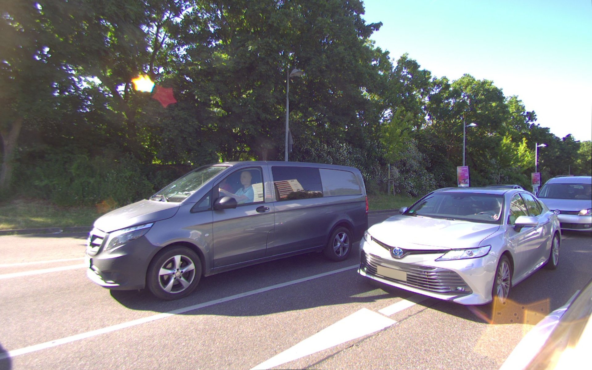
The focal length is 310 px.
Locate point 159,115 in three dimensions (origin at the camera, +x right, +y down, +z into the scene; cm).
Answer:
(-505, -243, 1169)

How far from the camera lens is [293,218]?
16.9 ft

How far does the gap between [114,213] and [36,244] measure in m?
4.67

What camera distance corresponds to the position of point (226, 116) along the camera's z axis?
13.8 m

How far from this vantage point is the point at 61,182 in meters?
11.6

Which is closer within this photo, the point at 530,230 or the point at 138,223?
the point at 138,223

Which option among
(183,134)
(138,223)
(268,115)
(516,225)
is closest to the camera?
(138,223)

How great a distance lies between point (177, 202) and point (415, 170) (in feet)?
86.1

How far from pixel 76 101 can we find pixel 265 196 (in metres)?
13.3

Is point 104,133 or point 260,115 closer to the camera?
point 260,115

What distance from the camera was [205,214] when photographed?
4.22m

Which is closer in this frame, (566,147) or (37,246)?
(37,246)

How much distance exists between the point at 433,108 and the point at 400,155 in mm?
9173

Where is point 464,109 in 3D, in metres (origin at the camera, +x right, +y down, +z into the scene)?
(18.51, -7.47, 32.89)

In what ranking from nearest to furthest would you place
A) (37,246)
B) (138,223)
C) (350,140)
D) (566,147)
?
(138,223) → (37,246) → (350,140) → (566,147)

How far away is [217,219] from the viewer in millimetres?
4268

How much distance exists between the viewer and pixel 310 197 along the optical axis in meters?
5.47

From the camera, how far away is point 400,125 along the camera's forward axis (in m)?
22.3

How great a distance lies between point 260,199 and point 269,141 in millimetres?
10445

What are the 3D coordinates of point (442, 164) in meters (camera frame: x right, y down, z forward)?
(14.73, -1.61, 29.98)

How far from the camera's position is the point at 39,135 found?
48.9 ft

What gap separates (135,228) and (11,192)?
435 inches

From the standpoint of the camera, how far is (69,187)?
11768 millimetres
